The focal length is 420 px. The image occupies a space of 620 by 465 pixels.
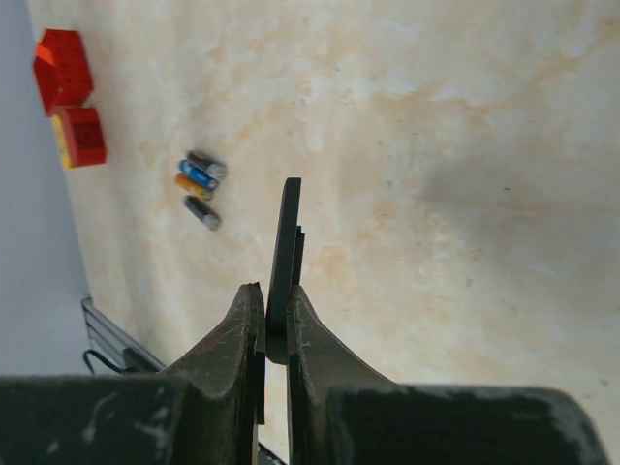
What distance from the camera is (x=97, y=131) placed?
448mm

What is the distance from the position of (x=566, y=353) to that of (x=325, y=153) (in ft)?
0.445

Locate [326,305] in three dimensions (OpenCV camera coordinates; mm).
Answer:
(10, 43, 245)

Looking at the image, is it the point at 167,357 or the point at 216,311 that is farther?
the point at 167,357

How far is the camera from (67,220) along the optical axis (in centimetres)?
67.7

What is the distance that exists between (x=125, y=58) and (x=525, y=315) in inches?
14.73

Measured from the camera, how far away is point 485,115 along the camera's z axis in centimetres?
15.7

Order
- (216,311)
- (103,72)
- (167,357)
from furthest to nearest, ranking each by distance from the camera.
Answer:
(167,357)
(103,72)
(216,311)

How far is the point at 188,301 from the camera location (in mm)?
387

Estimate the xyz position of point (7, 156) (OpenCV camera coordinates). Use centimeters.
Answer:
(-45.9, -11.5, 60.7)

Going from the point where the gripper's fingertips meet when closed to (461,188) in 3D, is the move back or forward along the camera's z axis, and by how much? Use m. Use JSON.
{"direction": "forward", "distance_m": 0.022}

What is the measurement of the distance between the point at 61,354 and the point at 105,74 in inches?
20.42

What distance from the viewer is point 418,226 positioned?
189 millimetres

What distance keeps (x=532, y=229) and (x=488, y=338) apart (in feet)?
0.165

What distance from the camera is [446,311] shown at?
0.188 m

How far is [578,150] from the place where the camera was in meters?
0.139

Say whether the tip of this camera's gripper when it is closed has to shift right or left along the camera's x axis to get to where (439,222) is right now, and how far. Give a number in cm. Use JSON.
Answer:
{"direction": "right", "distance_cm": 6.6}

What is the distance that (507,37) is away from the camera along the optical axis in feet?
0.479

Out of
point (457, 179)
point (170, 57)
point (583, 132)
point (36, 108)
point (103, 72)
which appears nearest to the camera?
point (583, 132)

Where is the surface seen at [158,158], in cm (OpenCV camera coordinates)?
(-13.5, -6.6, 36.4)

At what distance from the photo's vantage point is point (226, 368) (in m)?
0.076

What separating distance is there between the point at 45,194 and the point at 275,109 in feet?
1.897

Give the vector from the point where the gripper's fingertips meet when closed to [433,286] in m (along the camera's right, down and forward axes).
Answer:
(0.067, 0.003, 0.041)

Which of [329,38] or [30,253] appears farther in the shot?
[30,253]

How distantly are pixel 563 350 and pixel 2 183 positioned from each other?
0.728 m

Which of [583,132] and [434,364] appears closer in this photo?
[583,132]

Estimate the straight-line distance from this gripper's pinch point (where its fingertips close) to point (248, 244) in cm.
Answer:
14.6
